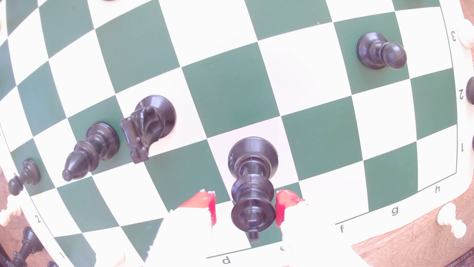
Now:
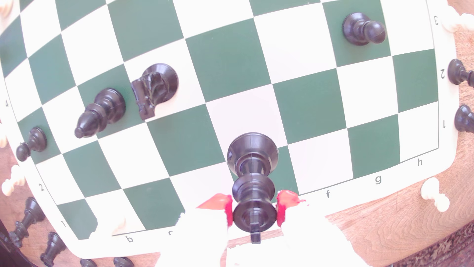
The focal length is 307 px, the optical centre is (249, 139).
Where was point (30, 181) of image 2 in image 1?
[26, 212]
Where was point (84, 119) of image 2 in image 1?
[73, 160]
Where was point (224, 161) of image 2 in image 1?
[230, 200]
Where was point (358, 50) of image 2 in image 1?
[375, 75]
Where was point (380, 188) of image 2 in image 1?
[396, 219]
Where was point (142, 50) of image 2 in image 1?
[134, 80]
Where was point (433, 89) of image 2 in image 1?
[451, 111]
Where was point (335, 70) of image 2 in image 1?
[350, 97]
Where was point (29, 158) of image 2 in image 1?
[23, 191]
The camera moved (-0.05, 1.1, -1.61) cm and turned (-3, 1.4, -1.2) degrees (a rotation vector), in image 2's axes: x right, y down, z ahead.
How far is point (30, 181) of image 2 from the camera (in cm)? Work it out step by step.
Match in image 1: (26, 212)
Lens distortion: too large to triangulate
Depth by eye: about 18.0 cm
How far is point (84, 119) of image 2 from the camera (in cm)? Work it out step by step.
Match in image 1: (73, 160)
Lens distortion: too large to triangulate
Depth by eye: about 12.5 cm
